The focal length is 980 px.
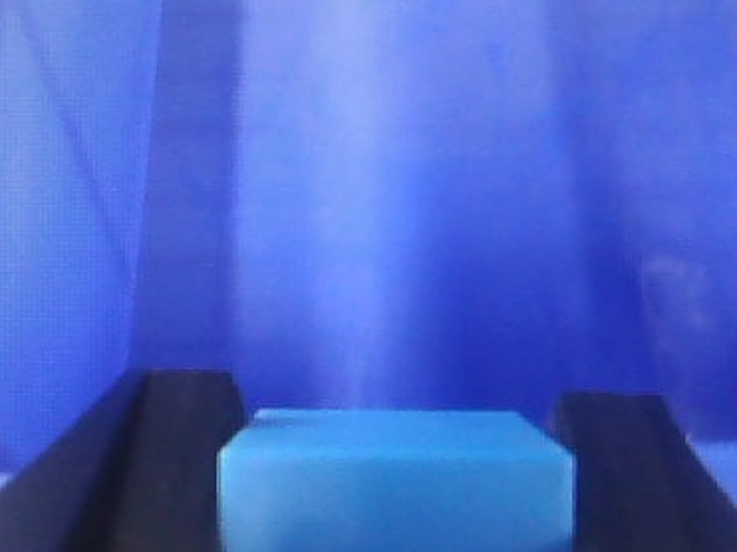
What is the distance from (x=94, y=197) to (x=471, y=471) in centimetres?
23.9

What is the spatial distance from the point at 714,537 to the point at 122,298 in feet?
0.91

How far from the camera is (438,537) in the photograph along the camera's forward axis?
0.09m

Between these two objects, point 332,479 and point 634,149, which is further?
point 634,149

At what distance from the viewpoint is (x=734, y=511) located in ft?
0.31

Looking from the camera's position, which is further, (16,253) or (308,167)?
(308,167)

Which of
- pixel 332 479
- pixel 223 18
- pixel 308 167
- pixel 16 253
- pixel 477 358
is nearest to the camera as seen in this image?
pixel 332 479

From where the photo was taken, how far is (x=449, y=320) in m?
0.36

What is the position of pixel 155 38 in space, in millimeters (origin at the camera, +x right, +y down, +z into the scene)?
(-91, -102, 418)

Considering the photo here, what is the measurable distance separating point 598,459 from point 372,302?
0.859 ft

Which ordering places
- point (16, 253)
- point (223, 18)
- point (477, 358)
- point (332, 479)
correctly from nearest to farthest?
point (332, 479) → point (16, 253) → point (477, 358) → point (223, 18)

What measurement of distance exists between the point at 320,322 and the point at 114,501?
0.26m

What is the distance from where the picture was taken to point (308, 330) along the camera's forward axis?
0.35 meters

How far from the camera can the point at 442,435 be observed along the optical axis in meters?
0.10

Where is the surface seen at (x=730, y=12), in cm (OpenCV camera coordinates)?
(16.7, -12.2, 45.1)

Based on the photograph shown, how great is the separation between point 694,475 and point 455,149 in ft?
1.02

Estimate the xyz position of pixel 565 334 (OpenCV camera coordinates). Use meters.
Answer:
(0.072, 0.021, 0.360)

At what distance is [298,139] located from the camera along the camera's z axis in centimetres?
39.8

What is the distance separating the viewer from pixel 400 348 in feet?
1.16

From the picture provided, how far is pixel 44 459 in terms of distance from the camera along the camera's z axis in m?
0.10

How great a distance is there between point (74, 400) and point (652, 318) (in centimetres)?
20.9

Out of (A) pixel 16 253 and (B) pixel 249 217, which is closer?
(A) pixel 16 253

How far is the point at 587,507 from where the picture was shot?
94mm
